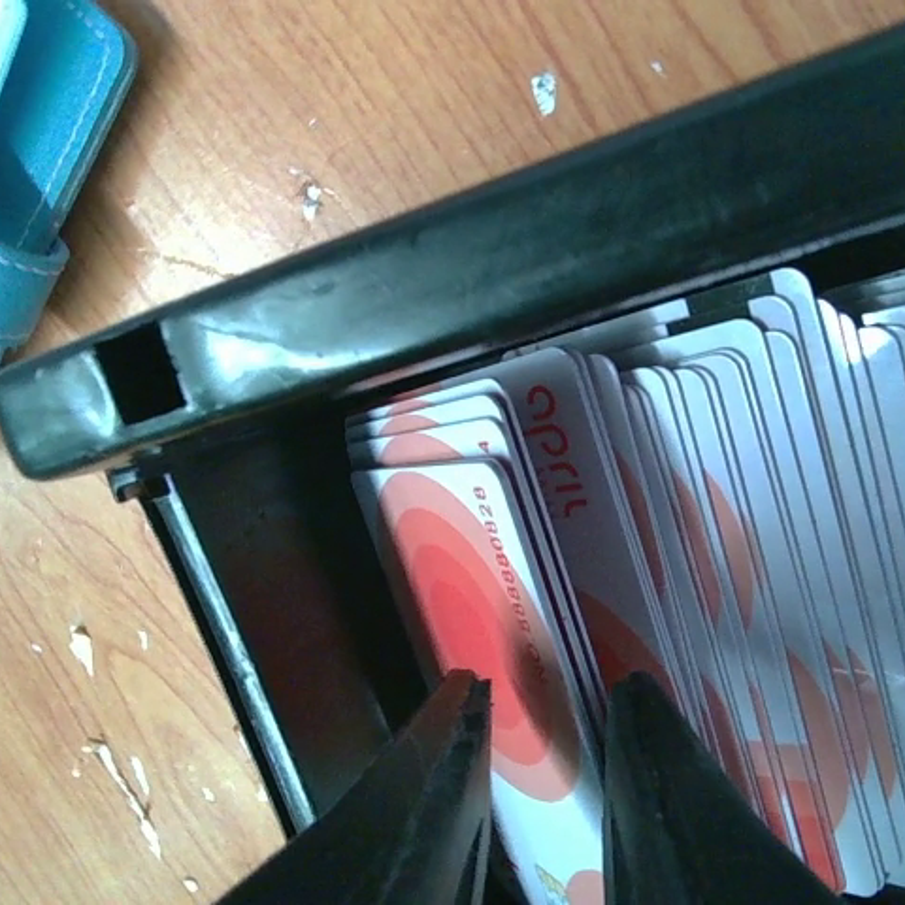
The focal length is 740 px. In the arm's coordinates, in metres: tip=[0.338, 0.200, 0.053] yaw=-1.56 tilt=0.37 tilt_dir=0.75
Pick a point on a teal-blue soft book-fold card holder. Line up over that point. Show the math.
Teal-blue soft book-fold card holder: pixel (74, 65)
Where the gripper would land: (569, 671)
Offset right in the picture ≈ -0.093 m
Offset up in the picture ≈ 0.092 m
Picture right, in the arm's axes = (cos(yaw), sin(yaw)) = (cos(-1.56), sin(-1.56)) = (0.011, -1.000)
Picture up, in the arm's axes = (-sin(yaw), cos(yaw)) = (1.000, 0.011)
Move = offset right × picture right + offset up × picture up = -0.093 × (0.011, -1.000) + 0.092 × (1.000, 0.011) = (0.091, 0.094) m
Target = tip + move = (0.338, 0.200) + (0.091, 0.094) = (0.429, 0.294) m
Distance to move = √(0.091² + 0.094²) = 0.131 m
Already lined up (within 0.02 m)? 0.131 ≥ 0.02, so no
